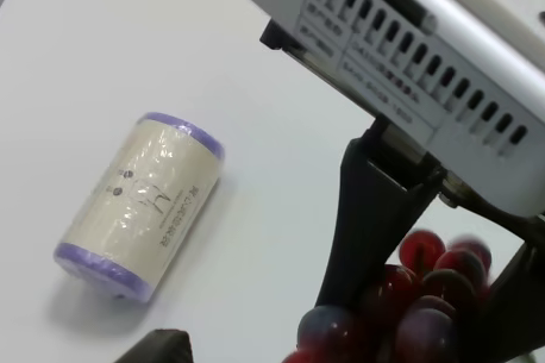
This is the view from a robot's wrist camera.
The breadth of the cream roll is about 6.4 cm.
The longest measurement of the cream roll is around 11.7 cm.
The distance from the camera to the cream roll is 46.2 cm.
